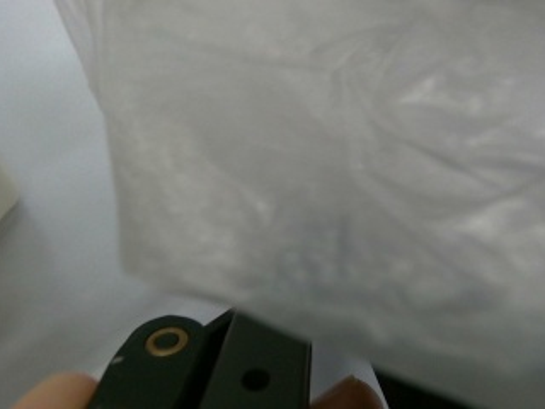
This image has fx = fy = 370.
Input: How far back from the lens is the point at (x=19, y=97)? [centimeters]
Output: About 12.9 cm
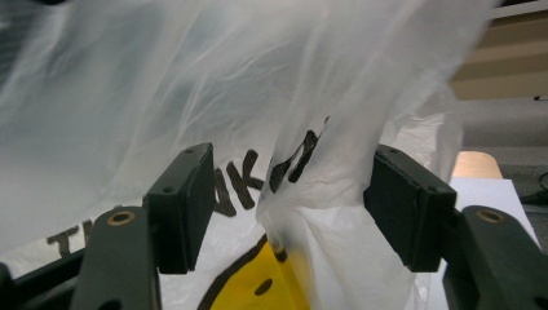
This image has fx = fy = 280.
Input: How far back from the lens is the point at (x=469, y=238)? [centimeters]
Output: About 6.4 cm
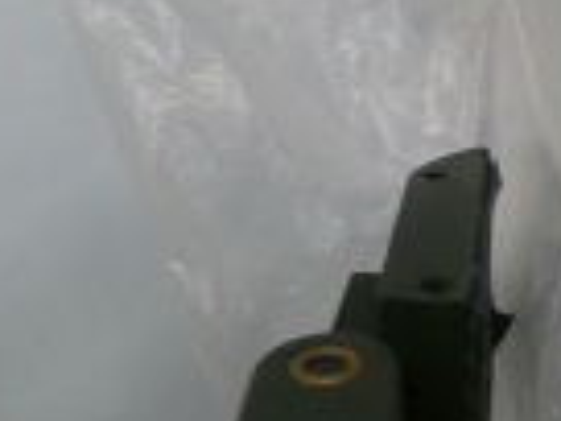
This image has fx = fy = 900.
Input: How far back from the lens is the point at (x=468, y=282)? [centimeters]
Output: About 6.9 cm
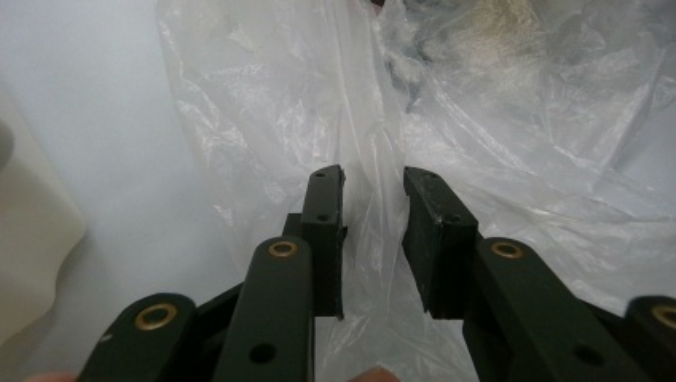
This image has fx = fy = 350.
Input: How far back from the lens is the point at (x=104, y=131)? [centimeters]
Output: About 12.4 cm
